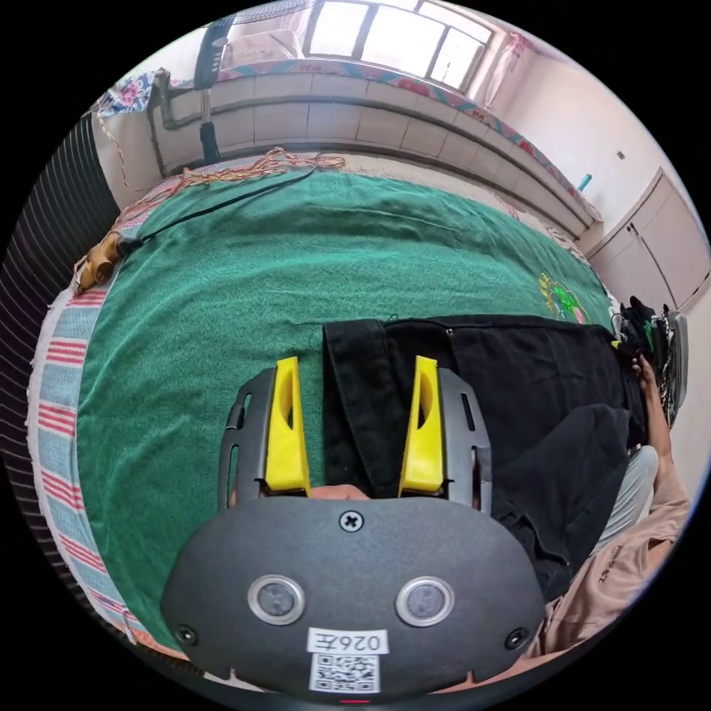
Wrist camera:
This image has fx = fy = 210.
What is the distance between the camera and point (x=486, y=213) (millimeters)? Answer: 384
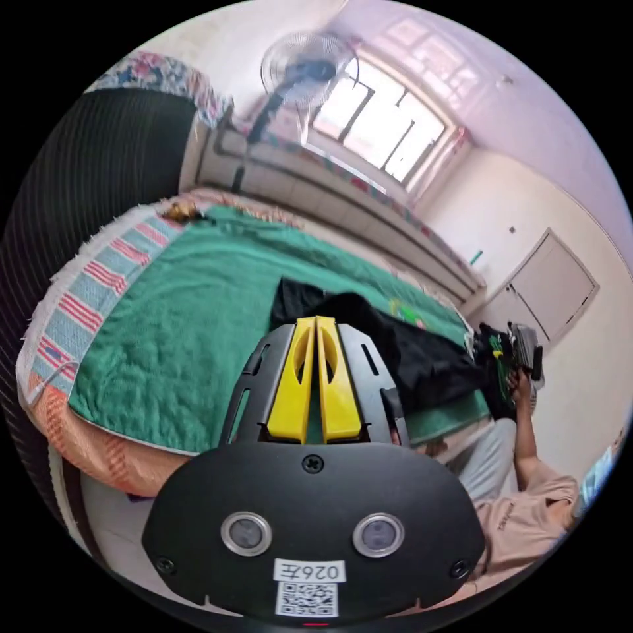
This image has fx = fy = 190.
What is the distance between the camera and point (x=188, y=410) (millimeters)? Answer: 225
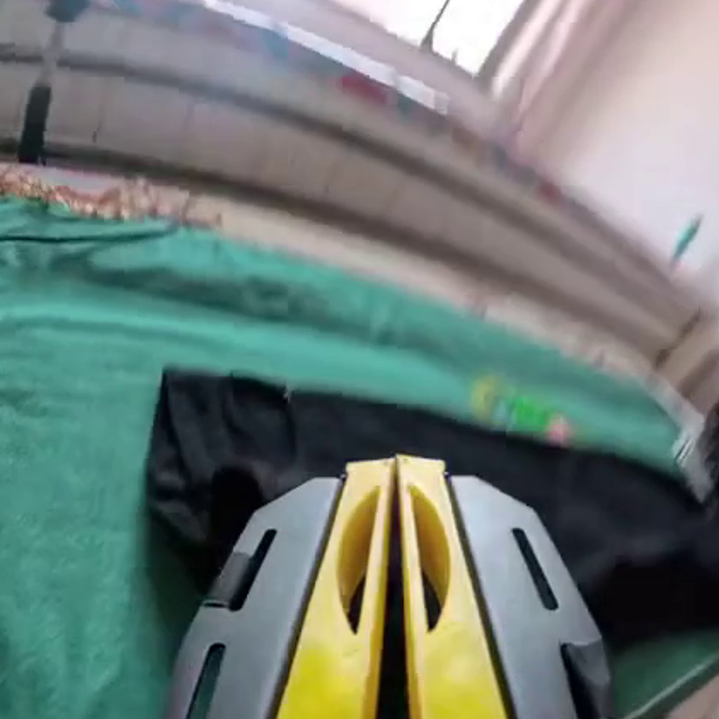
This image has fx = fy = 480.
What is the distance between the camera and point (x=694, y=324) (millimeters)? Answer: 2689
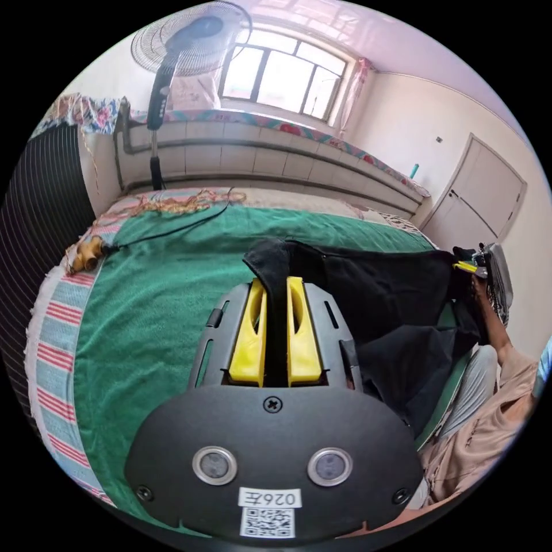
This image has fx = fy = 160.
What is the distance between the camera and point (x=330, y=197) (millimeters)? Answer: 1426
